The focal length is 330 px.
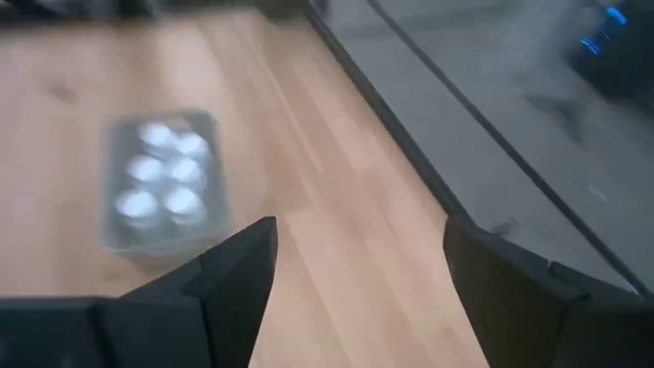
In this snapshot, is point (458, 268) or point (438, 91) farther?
point (438, 91)

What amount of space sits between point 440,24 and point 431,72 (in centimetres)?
60.8

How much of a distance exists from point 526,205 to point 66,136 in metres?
1.832

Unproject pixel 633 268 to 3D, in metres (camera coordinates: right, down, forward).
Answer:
(1.446, 0.401, 1.558)

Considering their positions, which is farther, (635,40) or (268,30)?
(635,40)

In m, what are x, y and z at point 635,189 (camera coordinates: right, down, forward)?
(1.719, 0.032, 1.838)

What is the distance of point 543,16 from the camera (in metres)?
2.776

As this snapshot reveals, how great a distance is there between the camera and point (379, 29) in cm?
232.6

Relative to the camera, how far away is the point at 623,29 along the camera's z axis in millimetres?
2052

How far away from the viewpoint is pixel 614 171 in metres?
1.889

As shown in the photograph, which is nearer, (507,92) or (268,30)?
(268,30)

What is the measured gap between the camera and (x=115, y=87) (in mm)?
570

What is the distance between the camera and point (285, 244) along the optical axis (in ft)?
1.523

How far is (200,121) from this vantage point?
0.479 metres

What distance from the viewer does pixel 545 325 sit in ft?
0.203

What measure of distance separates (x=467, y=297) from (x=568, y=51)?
118.97 inches

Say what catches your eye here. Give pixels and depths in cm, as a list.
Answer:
- basket (113, 237): 37.9 cm

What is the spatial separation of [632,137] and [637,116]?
0.263 metres
